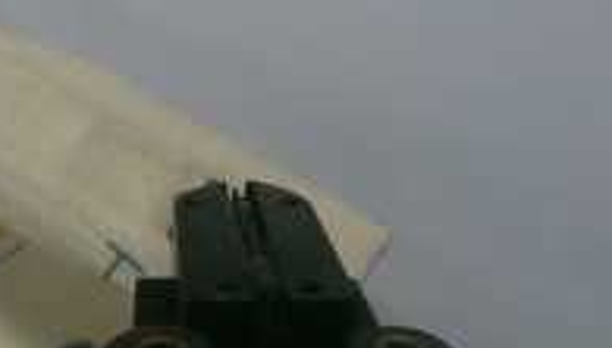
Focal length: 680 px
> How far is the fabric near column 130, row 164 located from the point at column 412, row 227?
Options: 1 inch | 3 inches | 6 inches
3 inches
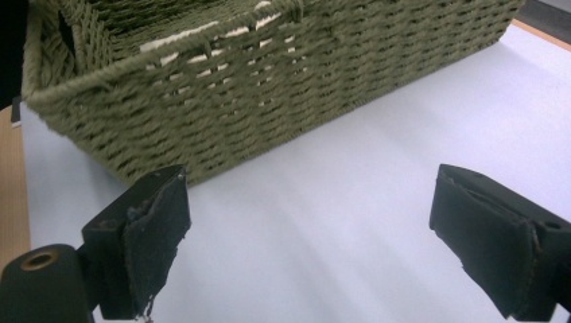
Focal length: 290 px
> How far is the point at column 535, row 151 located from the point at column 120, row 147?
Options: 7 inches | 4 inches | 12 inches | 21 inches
12 inches
